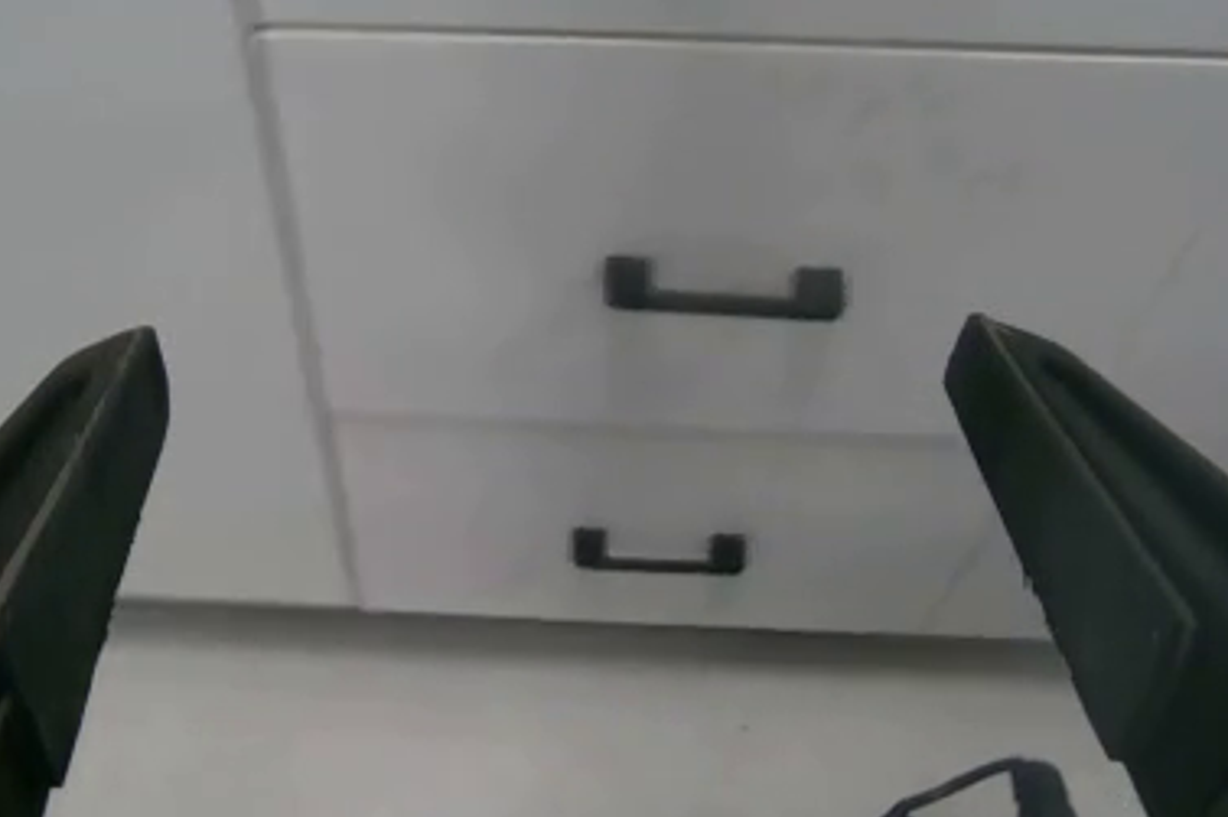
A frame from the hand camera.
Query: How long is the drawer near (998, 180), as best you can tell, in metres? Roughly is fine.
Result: approximately 0.37 metres
